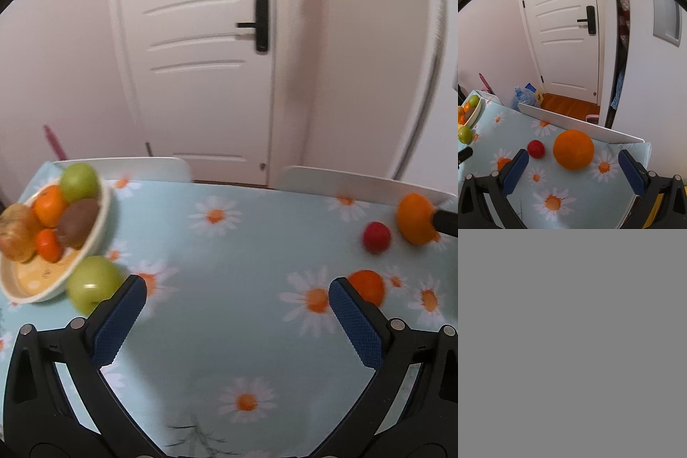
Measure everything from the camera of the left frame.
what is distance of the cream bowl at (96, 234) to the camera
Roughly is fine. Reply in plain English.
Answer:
The estimated depth of the cream bowl at (96, 234) from the camera is 18 cm.
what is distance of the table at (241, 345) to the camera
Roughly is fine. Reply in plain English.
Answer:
The estimated depth of the table at (241, 345) from the camera is 15 cm.
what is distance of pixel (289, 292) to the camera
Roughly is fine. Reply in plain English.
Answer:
The estimated depth of pixel (289, 292) from the camera is 17 cm.
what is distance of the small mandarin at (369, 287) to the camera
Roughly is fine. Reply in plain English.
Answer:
The estimated depth of the small mandarin at (369, 287) from the camera is 13 cm.
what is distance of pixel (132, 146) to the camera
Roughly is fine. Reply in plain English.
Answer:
The estimated depth of pixel (132, 146) from the camera is 117 cm.
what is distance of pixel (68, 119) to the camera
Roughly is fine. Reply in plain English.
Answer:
The estimated depth of pixel (68, 119) from the camera is 64 cm.
